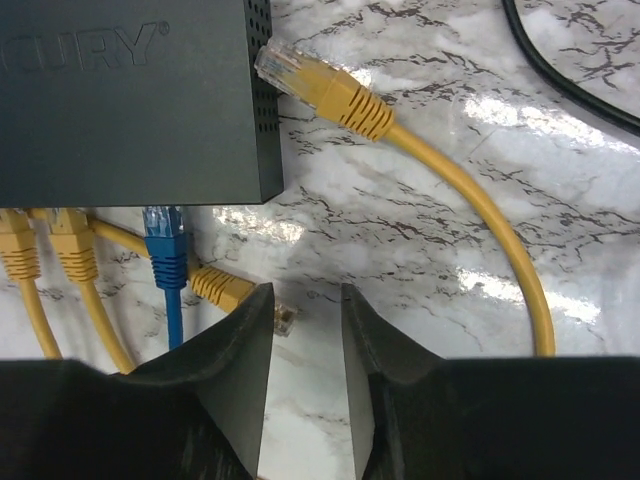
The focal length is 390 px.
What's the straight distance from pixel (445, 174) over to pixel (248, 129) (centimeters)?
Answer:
6.6 centimeters
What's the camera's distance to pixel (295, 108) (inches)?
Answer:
5.5 inches
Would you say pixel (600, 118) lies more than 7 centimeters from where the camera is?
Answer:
yes
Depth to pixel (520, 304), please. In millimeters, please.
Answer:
143 millimeters
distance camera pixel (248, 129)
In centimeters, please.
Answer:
11.8 centimeters
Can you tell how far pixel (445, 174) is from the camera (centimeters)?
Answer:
13.1 centimeters
